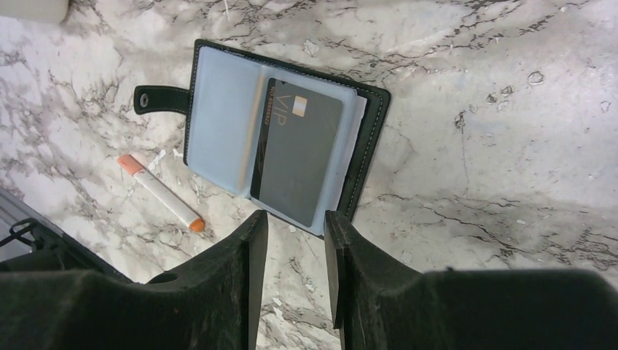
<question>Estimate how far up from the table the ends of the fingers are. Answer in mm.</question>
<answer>The tips are 61 millimetres up.</answer>
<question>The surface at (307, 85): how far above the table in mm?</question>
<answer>It's 16 millimetres up.</answer>
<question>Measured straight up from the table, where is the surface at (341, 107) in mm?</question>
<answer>It's 16 millimetres up.</answer>
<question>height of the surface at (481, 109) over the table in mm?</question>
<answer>Its height is 0 millimetres.</answer>
